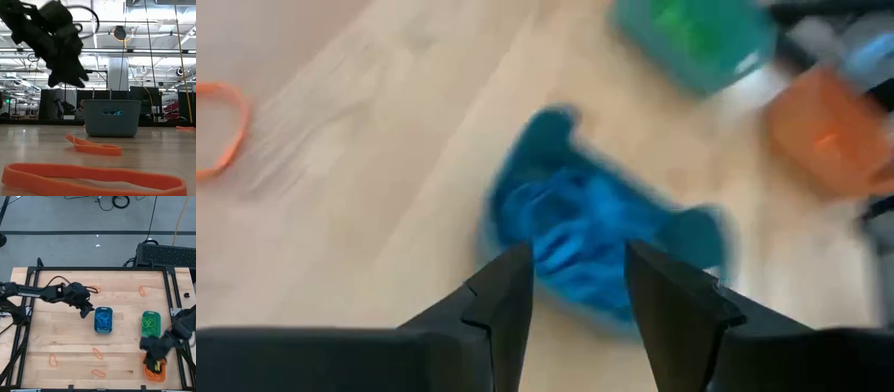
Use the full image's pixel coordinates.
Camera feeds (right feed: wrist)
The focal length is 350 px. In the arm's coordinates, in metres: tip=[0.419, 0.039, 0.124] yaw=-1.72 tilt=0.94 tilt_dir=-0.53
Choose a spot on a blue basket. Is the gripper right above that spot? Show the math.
Blue basket: at (606, 234)
Going straight down, the gripper lands at: (473, 320)
Offset right in the image ≈ 0.065 m
Offset up in the image ≈ 0.049 m
Image right, in the arm's axes = (cos(yaw), sin(yaw)) = (cos(-1.72), sin(-1.72)) = (-0.149, -0.989)
Image up, in the arm's axes = (-sin(yaw), cos(yaw)) = (0.989, -0.149)
Move = offset right · image right + offset up · image up = 0.065 · (-0.149, -0.989) + 0.049 · (0.989, -0.149) = (0.039, -0.072) m
Target = tip + move = (0.419, 0.039) + (0.039, -0.072) = (0.458, -0.033) m
Length of the move = √(0.039² + (-0.072)²) = 0.082 m
Lined up (within 0.02 m)? 0.082 ≥ 0.02, so no
